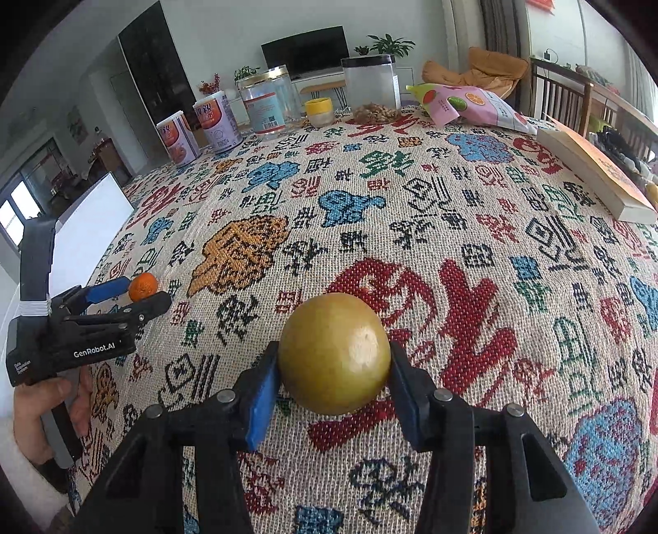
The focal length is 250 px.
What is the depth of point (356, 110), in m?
0.340
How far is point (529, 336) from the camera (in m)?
0.112
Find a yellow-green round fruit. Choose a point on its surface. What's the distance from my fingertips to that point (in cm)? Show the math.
Where the fingertips would meet: pixel (334, 352), depth ≈ 12.9 cm
Yellow-green round fruit: pixel (334, 351), depth ≈ 9.5 cm
Forward = object depth - fingertip depth = 9.5 - 12.9 = -3.4 cm
Right of the fingertips ≈ 0.0 cm
Down from the fingertips ≈ -1.0 cm
Straight-line distance = √(forward² + right² + down²) = √((-3.4)² + 0.0² + (-1.0)²) = 3.5 cm
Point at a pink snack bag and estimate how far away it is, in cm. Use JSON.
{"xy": [483, 108], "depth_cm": 25.9}
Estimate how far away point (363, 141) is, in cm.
29.6
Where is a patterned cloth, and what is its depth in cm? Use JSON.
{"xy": [487, 260], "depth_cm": 15.0}
